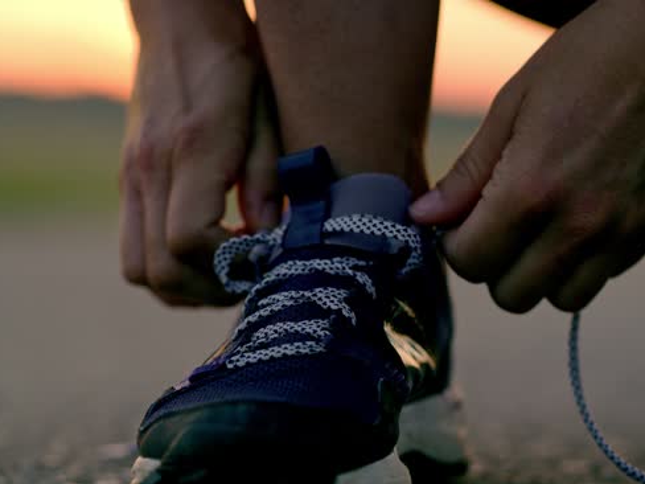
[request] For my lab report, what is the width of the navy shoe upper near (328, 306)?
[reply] 4.4 inches.
